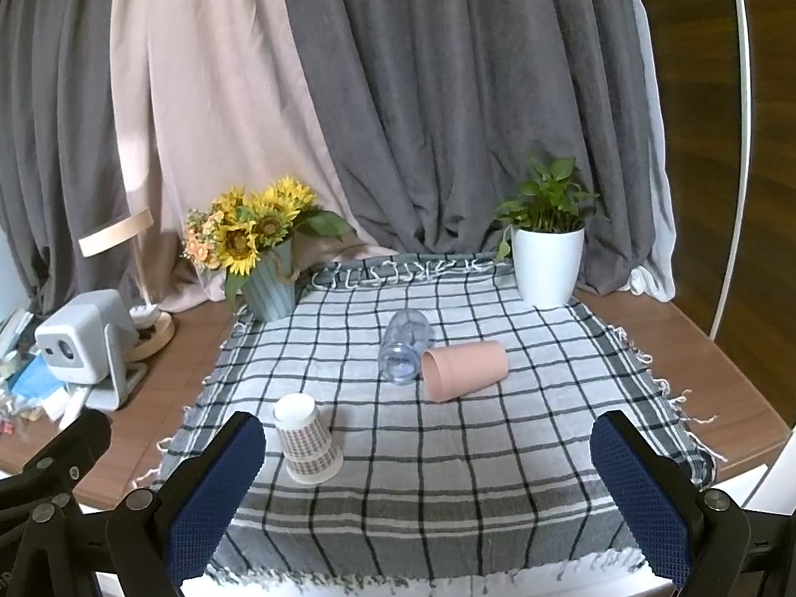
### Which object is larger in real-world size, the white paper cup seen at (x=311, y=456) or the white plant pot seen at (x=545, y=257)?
The white plant pot

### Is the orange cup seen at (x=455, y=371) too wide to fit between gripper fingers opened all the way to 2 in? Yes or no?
Yes

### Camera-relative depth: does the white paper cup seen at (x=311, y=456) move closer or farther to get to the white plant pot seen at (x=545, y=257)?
Farther

